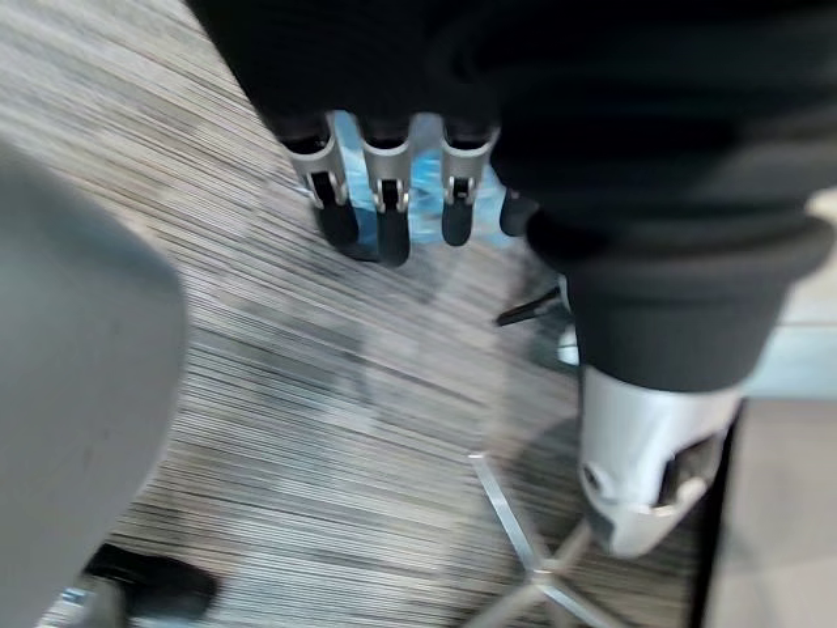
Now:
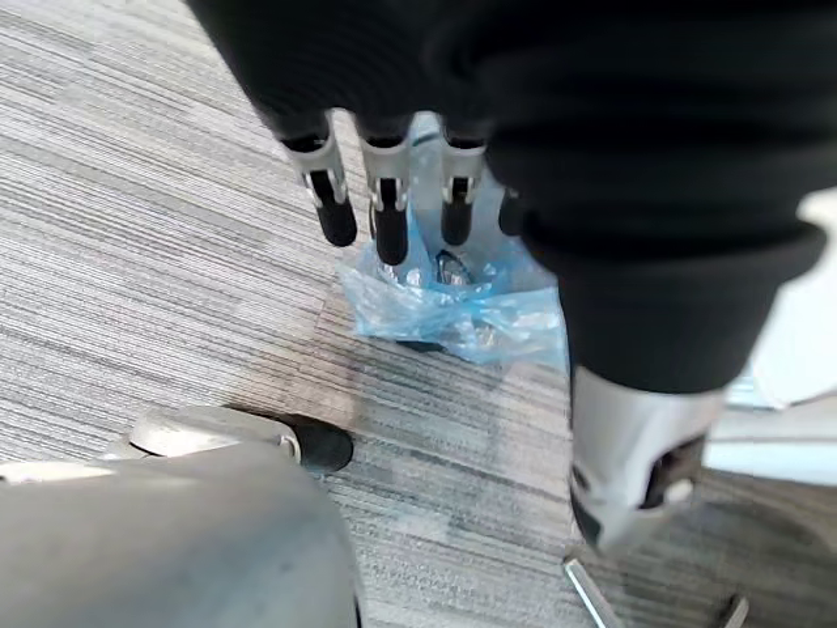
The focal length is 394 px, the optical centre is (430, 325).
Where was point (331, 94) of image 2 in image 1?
on the gripper
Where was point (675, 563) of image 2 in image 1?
[563, 458]
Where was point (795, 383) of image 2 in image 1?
hidden
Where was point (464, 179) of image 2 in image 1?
on the gripper
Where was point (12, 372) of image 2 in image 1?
out of view
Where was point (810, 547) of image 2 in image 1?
hidden
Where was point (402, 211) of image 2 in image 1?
on the gripper
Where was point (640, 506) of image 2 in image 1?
on the gripper
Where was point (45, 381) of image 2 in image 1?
out of view
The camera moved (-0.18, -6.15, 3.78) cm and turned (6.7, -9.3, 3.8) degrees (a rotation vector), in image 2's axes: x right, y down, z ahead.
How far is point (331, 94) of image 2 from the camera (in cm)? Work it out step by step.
Match in image 1: it moves with the camera, so can't triangulate
Depth ≈ 7.0 cm
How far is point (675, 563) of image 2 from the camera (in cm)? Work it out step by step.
Match in image 1: (563, 458)
Lens distortion: small
Corrected for the turn = (563, 458) rotated by (-6.7, 9.3, -3.8) degrees = (660, 512)
Disparity in y = 512 - 563 = -51 px
Pixels from centre = 512 - 325 = 187 px
Depth = (focal length * move down - pixels from centre * move ahead) / disparity = (394 * (-6.15) - 187 * 3.78) / (-51) = (-2423.1 - 706.86) / (-51) = -3129.96 / (-51) = 61.4 cm
